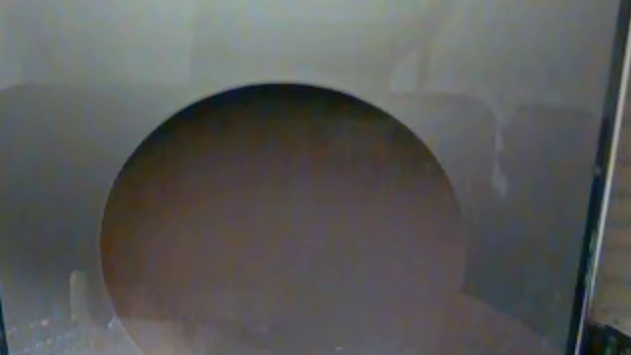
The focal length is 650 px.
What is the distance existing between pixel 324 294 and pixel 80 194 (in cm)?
3.4

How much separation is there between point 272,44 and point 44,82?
0.027 metres

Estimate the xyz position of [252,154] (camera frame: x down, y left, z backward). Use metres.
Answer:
(-0.003, 0.008, -0.079)

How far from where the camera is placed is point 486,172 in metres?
0.081

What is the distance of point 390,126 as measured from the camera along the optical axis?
78mm

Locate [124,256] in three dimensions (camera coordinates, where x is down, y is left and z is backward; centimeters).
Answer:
(1.0, 2.5, -8.2)

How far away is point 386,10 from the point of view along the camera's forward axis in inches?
2.84

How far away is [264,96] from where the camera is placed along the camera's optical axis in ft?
0.248

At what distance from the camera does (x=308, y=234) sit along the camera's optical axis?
84 mm

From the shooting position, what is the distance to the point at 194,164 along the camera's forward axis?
0.078 meters

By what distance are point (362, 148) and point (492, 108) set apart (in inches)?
0.62

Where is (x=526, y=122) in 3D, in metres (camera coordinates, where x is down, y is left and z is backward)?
(-0.007, -0.025, -0.079)

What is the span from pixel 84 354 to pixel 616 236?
7.6 centimetres

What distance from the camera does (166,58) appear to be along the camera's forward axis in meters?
0.072

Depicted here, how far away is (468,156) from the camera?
8.0cm

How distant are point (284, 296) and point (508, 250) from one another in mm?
29

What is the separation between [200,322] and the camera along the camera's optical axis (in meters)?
0.087

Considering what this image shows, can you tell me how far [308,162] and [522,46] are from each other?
2.8 centimetres
